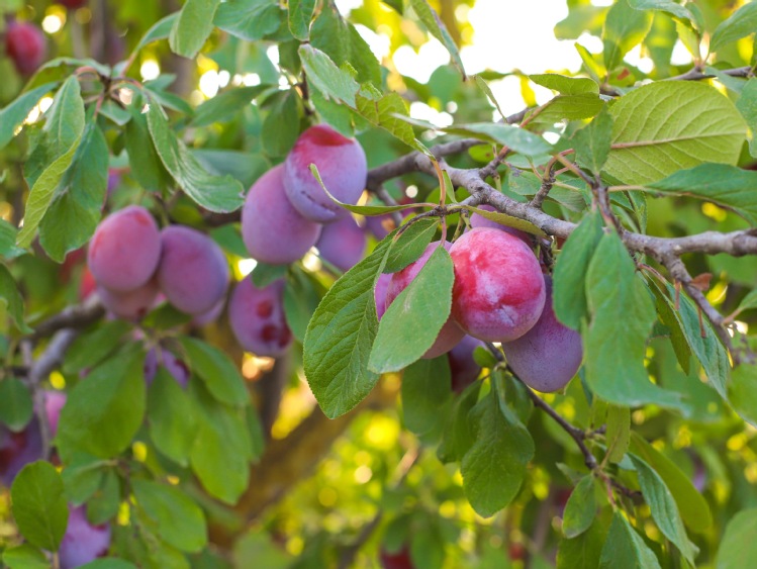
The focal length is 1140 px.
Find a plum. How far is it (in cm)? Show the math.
Position in the image: (546, 351)
Opposite edges: (540, 390), (551, 278)
Apparent size = √((551 − 540)² + (390 − 278)²) = 113 px
Actual size ≈ 4.9 cm
Depth = focal length × actual size / apparent size = 1140 × 4.9 / 113 = 49.4 cm
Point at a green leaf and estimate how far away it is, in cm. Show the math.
Position in the image: (346, 338)
Opposite edges: (327, 414), (392, 232)
Apparent size = √((392 − 327)² + (414 − 232)²) = 193 px
Actual size ≈ 8.4 cm
Depth = focal length × actual size / apparent size = 1140 × 8.4 / 193 = 49.6 cm
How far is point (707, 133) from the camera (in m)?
0.47
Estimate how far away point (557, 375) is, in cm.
49.3
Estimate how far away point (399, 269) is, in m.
0.49
